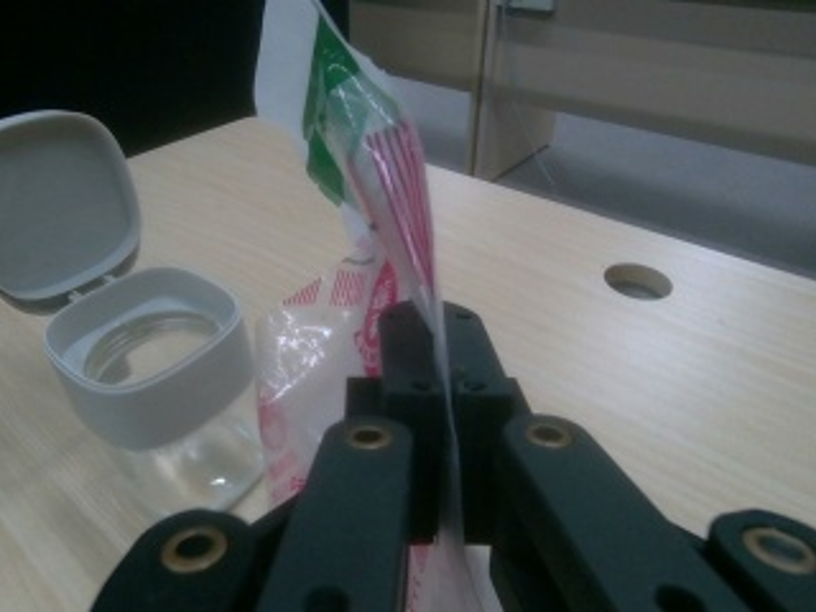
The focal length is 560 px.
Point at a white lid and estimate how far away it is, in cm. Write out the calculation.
Pixel: (31, 182)
Endpoints: (4, 121), (78, 286)
Size in pixels = sqrt((78 - 4)^2 + (286 - 121)^2) = 181 px
True size ≈ 7.7 cm
Distance = focal length * true size / size in pixels = 560 * 7.7 / 181 = 23.8 cm
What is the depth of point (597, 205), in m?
1.91
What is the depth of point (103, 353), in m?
0.26
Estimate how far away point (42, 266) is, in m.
0.24
